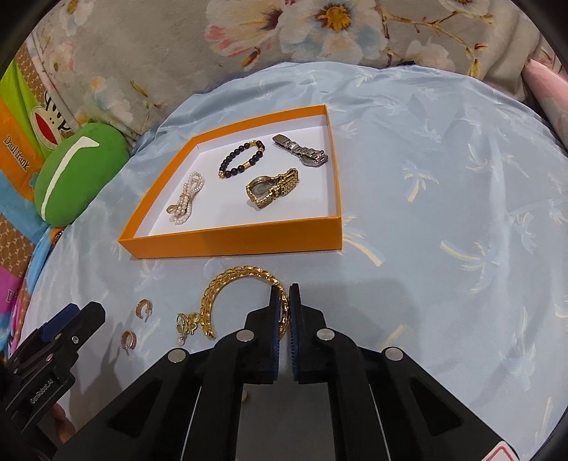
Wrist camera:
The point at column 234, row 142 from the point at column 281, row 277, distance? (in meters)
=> Approx. 0.24 meters.
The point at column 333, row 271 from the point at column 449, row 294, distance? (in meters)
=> Approx. 0.08 meters.
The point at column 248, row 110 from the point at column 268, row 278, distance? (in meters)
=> Approx. 0.34 meters.
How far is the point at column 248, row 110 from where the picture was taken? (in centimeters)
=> Approx. 35 centimeters.
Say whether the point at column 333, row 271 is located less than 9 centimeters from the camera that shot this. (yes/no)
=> No.
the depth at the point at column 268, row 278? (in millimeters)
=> Approx. 140 millimeters.
